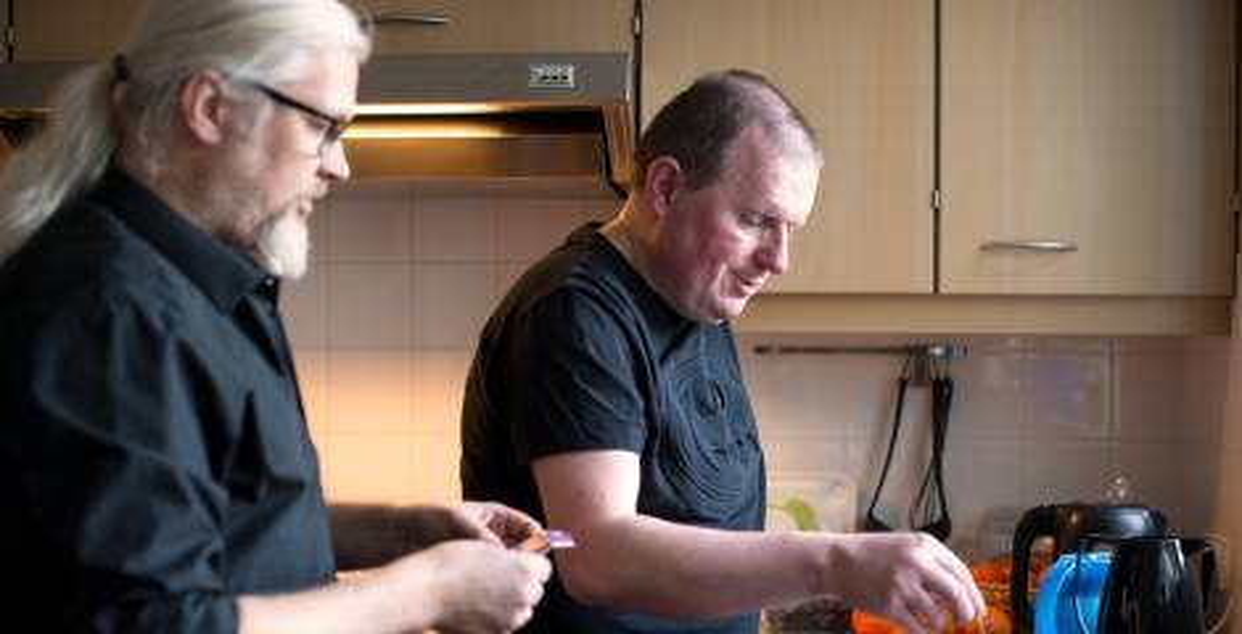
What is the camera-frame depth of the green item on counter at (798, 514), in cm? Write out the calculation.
Edges: (784, 500), (818, 529)
Actual span across the view ≈ 7.2 cm
Apparent span = √((818 - 784)² + (529 - 500)²) = 45 px
Focal length ≈ 1430 px
Depth = focal length × actual span / apparent span = 1430 × 7.2 / 45 = 228.8 cm
